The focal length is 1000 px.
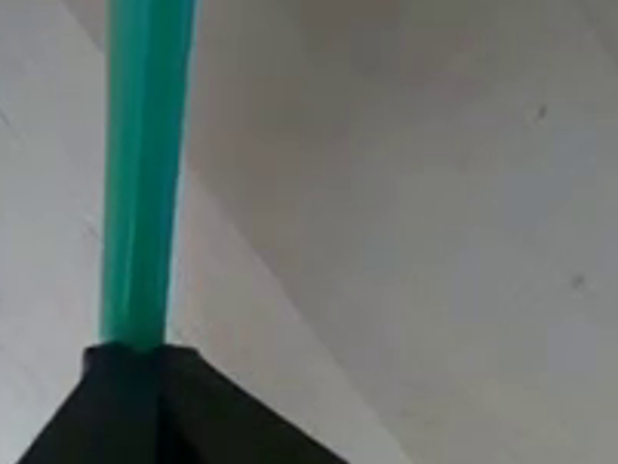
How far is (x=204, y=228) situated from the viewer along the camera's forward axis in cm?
13.1

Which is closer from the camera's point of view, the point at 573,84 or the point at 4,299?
the point at 573,84

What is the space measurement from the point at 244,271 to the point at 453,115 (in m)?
0.035

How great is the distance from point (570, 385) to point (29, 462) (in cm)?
8.1

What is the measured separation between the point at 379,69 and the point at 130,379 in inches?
1.76

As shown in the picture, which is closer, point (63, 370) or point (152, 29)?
point (152, 29)

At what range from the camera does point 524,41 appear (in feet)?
0.363

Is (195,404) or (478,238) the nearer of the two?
(195,404)

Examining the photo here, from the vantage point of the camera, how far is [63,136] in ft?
0.413

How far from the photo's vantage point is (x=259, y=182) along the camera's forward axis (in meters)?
0.126

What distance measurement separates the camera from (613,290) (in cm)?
12.7

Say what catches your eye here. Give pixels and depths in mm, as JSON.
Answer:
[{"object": "green-handled utensil", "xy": [146, 23], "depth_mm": 94}]

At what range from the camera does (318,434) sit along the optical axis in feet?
0.491

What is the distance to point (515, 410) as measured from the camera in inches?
5.53

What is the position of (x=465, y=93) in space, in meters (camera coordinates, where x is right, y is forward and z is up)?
(0.016, 0.115, 0.015)

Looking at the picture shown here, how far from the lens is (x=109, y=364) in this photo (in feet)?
0.322

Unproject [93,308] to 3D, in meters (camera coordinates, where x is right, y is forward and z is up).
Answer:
(-0.031, 0.143, -0.011)
